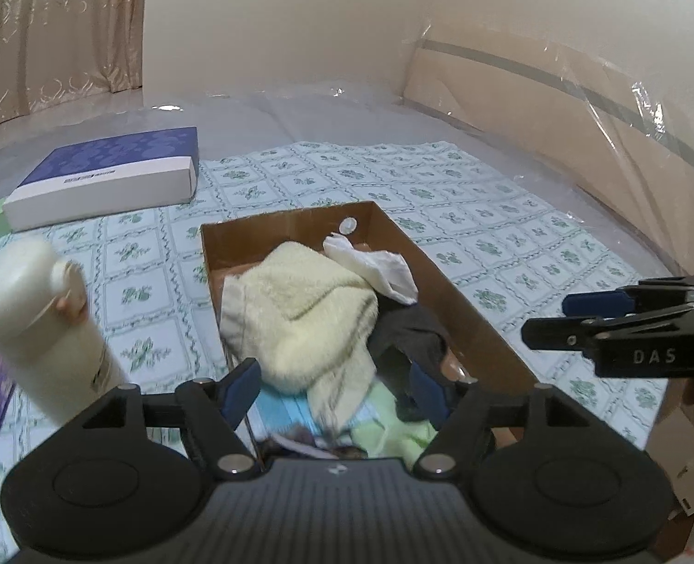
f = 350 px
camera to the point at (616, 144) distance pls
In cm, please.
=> I'd say 79.0 cm.
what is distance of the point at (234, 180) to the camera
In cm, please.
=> It's 56.5 cm away.
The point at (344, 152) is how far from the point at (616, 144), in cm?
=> Somewhere around 89.4 cm.
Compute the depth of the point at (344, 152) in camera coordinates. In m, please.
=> Looks like 0.726 m.
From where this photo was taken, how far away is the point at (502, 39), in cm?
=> Around 104.7 cm.
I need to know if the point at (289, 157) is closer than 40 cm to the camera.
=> nope
